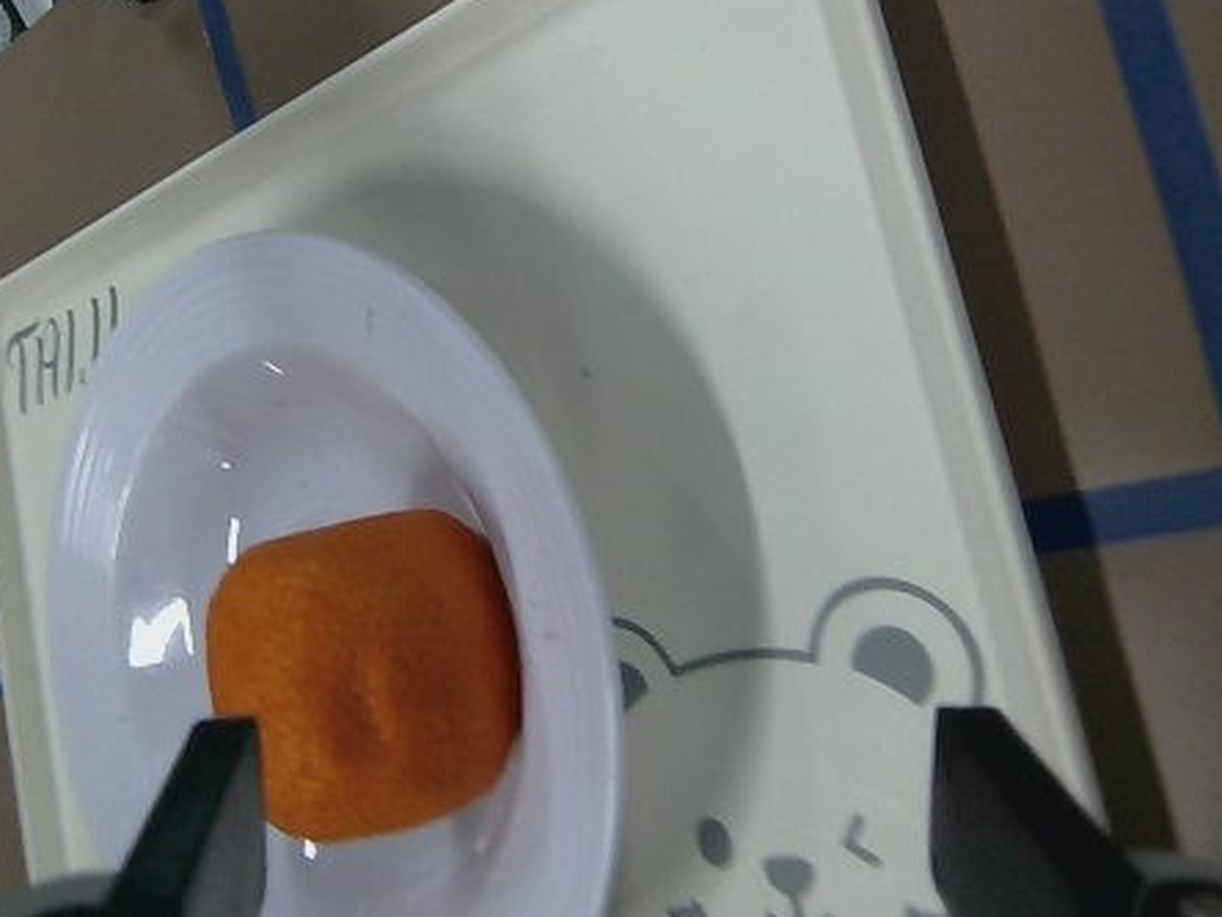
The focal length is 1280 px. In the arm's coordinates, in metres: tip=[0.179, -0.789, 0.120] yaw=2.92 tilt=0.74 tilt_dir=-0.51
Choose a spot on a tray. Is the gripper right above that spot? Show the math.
Tray: pixel (796, 185)
Going straight down, the gripper lands at: (954, 623)
Offset right in the image: about -0.027 m
Offset up in the image: about 0.088 m
Image right, in the arm's axes = (cos(yaw), sin(yaw)) = (cos(2.92), sin(2.92)) = (-0.976, 0.220)
Image up, in the arm's axes = (-sin(yaw), cos(yaw)) = (-0.220, -0.976)
Move = offset right * image right + offset up * image up = -0.027 * (-0.976, 0.220) + 0.088 * (-0.220, -0.976) = (0.007, -0.092) m
Goal = tip + move = (0.179, -0.789) + (0.007, -0.092) = (0.186, -0.881) m
Length of the move = sqrt(0.007^2 + (-0.092)^2) = 0.092 m
Lined up (within 0.02 m)? 0.092 >= 0.02, so no
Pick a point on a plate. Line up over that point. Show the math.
Plate: pixel (147, 458)
Going straight down, the gripper lands at: (954, 623)
Offset right in the image: about -0.234 m
Offset up in the image: about 0.030 m
Image right, in the arm's axes = (cos(yaw), sin(yaw)) = (cos(2.92), sin(2.92)) = (-0.976, 0.220)
Image up, in the arm's axes = (-sin(yaw), cos(yaw)) = (-0.220, -0.976)
Move = offset right * image right + offset up * image up = -0.234 * (-0.976, 0.220) + 0.030 * (-0.220, -0.976) = (0.222, -0.081) m
Goal = tip + move = (0.179, -0.789) + (0.222, -0.081) = (0.401, -0.870) m
Length of the move = sqrt(0.222^2 + (-0.081)^2) = 0.236 m
Lined up before the move (within 0.02 m)? 0.236 >= 0.02, so no
